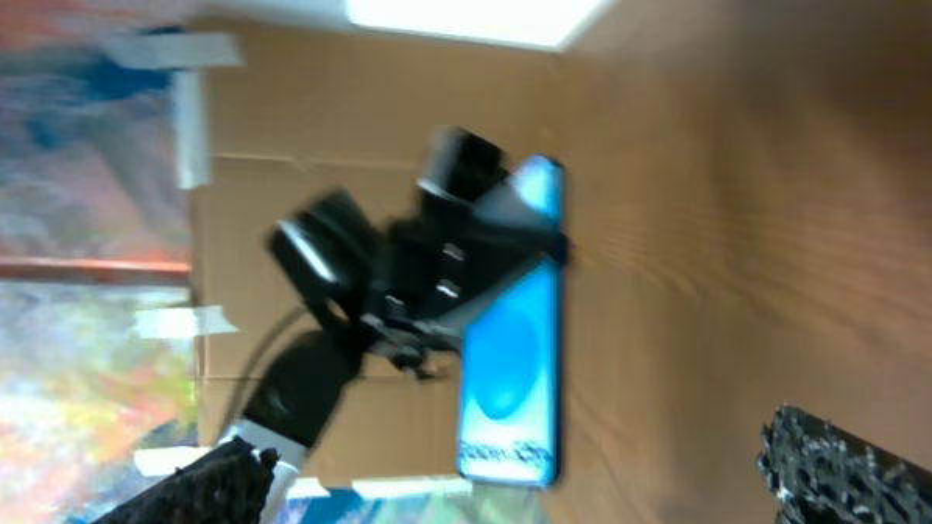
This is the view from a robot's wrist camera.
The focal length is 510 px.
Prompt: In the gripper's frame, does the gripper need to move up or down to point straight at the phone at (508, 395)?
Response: down

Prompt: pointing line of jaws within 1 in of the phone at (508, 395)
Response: No.

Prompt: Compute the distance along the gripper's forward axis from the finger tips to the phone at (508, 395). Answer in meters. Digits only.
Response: 0.123

